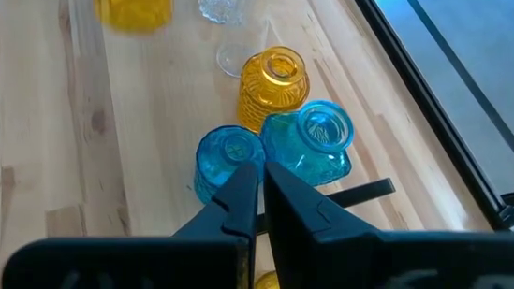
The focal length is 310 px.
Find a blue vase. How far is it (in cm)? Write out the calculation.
Pixel: (307, 135)
Opposite edges: (266, 158), (353, 132)
Span in the image = √((353 − 266)² + (158 − 132)²) = 91 px
Actual span ≈ 7.5 cm
Depth = focal length × actual span / span in the image = 310 × 7.5 / 91 = 25.5 cm
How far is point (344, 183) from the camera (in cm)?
40.7
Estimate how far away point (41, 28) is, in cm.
44.5
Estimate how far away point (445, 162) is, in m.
0.45
